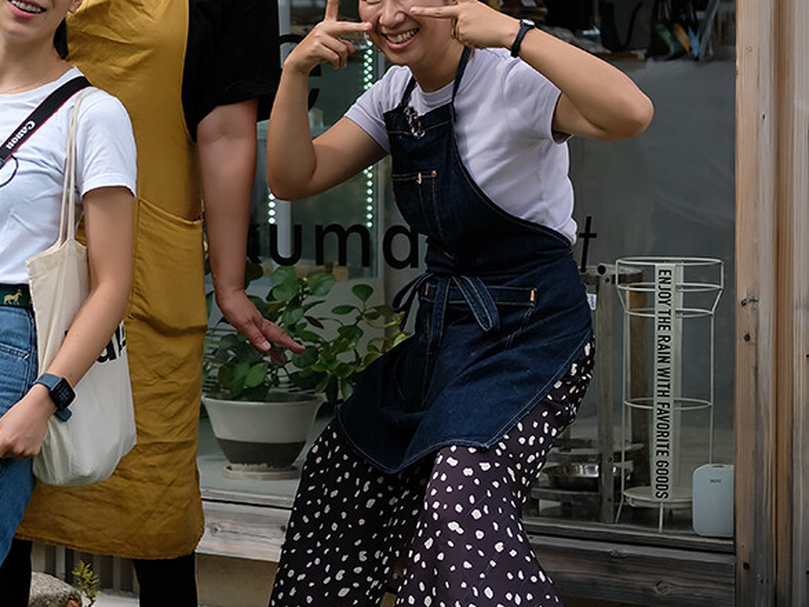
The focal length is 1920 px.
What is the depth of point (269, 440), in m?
5.371
